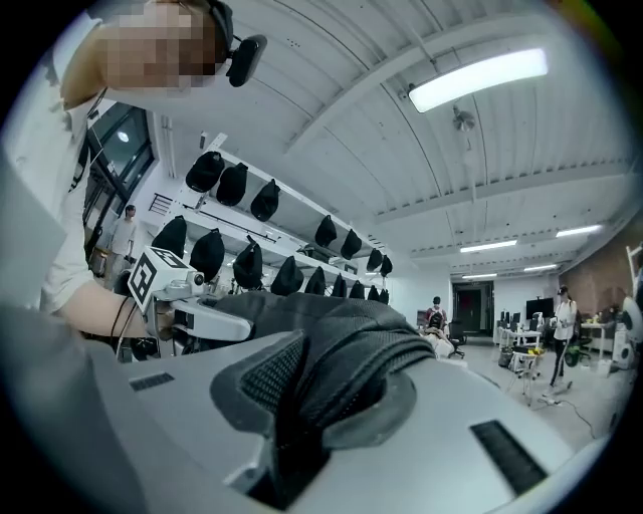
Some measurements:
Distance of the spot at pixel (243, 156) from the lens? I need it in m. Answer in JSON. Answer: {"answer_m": 1.80}
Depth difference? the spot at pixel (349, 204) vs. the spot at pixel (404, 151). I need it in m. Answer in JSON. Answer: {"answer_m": 1.19}
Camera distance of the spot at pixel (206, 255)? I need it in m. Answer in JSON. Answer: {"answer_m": 0.54}
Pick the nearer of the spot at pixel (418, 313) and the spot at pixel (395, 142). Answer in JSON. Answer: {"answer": "spot at pixel (395, 142)"}
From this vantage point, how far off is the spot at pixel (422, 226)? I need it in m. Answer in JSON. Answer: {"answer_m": 2.71}
